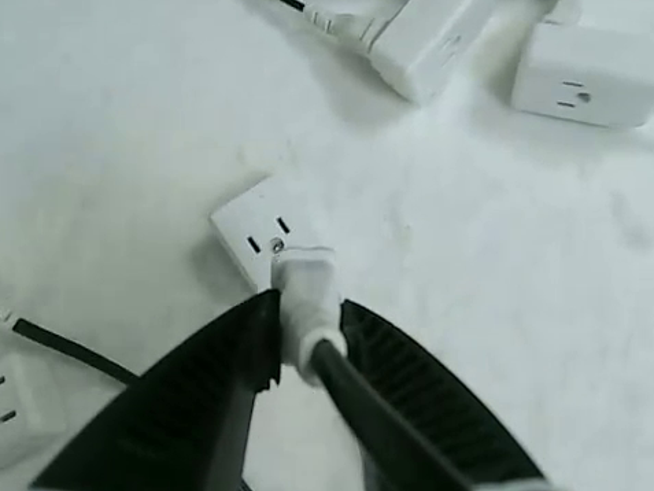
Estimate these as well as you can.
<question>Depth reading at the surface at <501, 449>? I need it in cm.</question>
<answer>9 cm</answer>
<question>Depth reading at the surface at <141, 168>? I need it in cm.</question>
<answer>25 cm</answer>
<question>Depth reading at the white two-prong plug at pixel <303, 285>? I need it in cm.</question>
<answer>13 cm</answer>
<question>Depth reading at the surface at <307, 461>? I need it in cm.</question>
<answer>21 cm</answer>
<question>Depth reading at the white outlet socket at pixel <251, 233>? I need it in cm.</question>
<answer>21 cm</answer>
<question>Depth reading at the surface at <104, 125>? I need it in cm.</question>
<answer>25 cm</answer>
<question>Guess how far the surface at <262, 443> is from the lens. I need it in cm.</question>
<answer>21 cm</answer>
